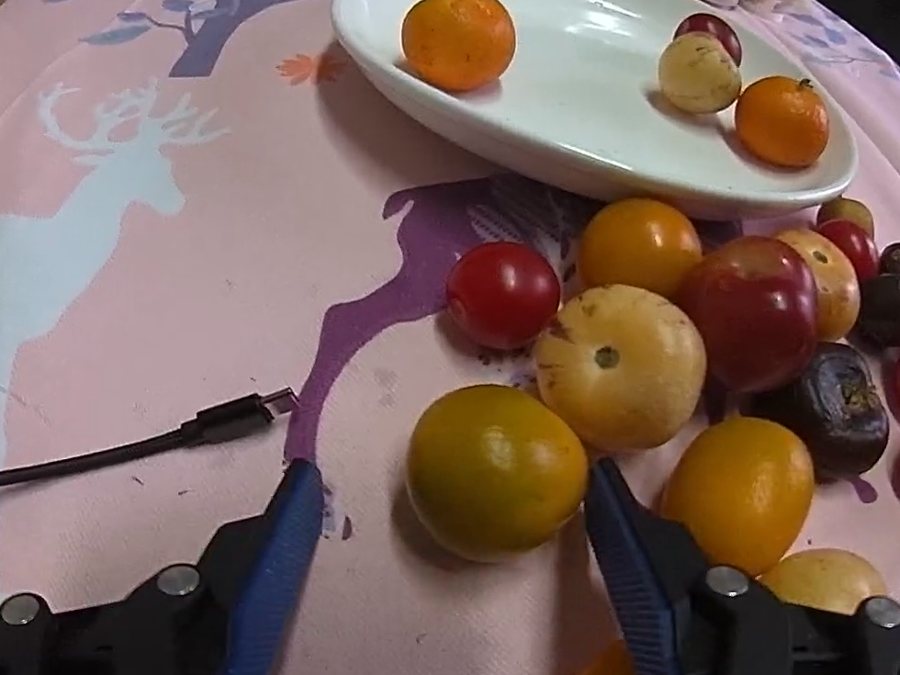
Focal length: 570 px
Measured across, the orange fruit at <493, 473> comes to 34 mm.
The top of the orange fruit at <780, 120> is 55 mm above the work surface.
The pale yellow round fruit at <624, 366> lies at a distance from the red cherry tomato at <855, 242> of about 140 mm.
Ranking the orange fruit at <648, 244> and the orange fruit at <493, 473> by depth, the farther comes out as the orange fruit at <648, 244>.
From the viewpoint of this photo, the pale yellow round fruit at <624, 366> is 123 mm away.
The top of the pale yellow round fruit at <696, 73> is 52 mm above the work surface.
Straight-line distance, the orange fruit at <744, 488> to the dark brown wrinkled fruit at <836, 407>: 56 mm.
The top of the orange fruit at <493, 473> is 32 mm above the work surface.
